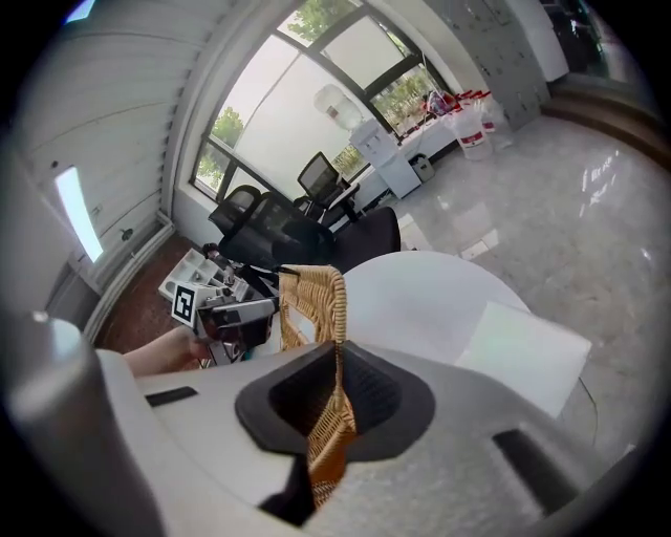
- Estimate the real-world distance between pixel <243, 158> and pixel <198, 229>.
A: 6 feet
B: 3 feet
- A: 6 feet
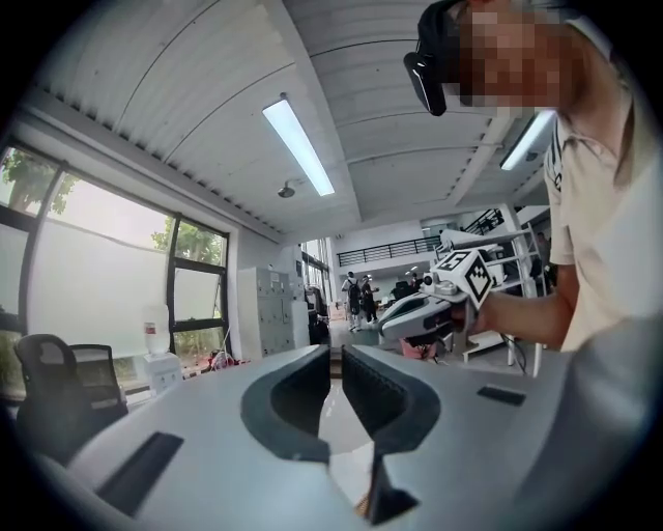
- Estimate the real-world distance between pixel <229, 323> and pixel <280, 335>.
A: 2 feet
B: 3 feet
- B: 3 feet
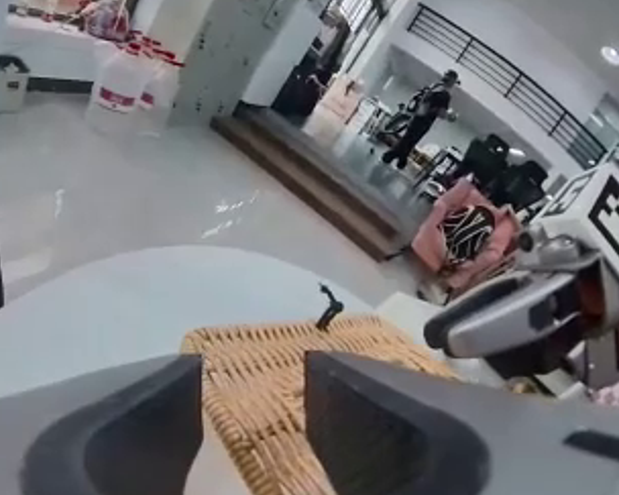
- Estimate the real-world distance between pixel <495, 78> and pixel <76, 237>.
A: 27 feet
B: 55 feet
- A: 27 feet
